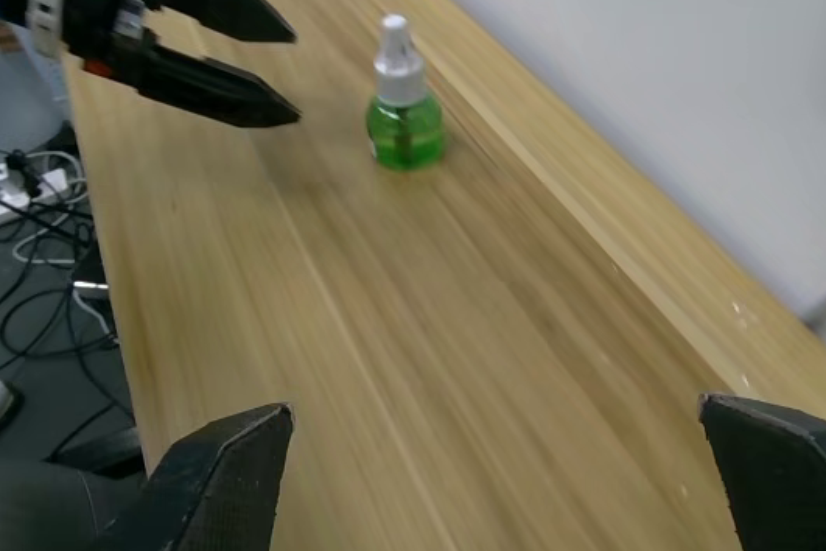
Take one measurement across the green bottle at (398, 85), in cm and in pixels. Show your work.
True span ≈ 8.3 cm
Edge pixels: (389, 16), (411, 169)
Apparent span = √((411 - 389)² + (169 - 16)²) = 155 px
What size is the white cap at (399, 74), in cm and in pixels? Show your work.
True span ≈ 4.6 cm
Edge pixels: (394, 14), (403, 107)
Apparent span = √((403 - 394)² + (107 - 14)²) = 93 px
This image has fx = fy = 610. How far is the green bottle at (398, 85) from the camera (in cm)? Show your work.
Depth = focal length · true span / apparent span = 610 · 8.3 / 155 = 32.7 cm
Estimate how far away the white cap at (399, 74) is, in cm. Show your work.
Depth = focal length · true span / apparent span = 610 · 4.6 / 93 = 30.2 cm
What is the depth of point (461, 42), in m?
0.44
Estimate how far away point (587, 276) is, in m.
0.30
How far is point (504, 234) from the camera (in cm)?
32.5
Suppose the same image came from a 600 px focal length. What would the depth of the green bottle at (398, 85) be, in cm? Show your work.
Depth = focal length · true span / apparent span = 600 · 8.3 / 155 = 32.1 cm
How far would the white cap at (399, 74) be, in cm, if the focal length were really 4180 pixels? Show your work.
Depth = focal length · true span / apparent span = 4180 · 4.6 / 93 = 206.8 cm
